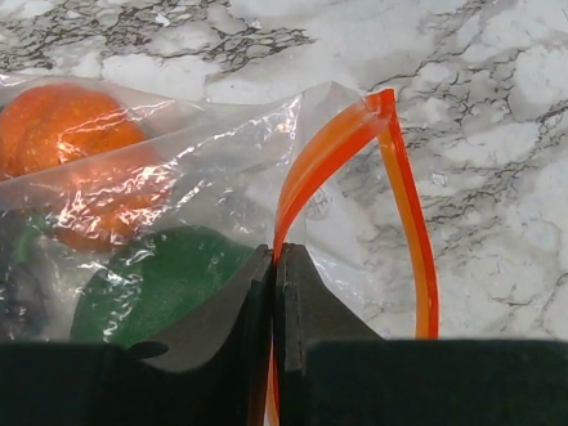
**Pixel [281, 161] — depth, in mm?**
I'd say 284 millimeters.

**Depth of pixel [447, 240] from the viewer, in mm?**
I'd say 304 millimeters.

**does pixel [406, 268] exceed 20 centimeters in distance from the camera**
Yes

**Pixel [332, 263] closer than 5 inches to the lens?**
No

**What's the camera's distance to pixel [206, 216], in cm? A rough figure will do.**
27 centimeters.

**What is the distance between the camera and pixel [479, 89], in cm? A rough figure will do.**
It's roughly 33 centimeters from the lens.

